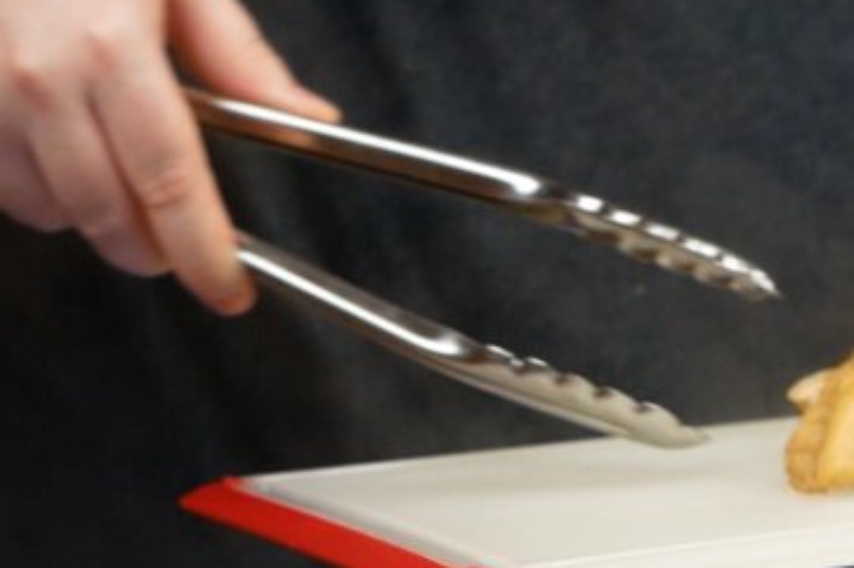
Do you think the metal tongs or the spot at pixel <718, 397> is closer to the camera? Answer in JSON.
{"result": "metal tongs"}
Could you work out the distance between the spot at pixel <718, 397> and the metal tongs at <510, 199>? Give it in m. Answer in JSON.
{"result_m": 0.30}
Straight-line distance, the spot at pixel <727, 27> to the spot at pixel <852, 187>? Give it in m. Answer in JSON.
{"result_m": 0.07}
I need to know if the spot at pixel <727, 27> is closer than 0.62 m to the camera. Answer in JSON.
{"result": false}
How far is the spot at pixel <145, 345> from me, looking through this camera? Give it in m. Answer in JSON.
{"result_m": 1.43}
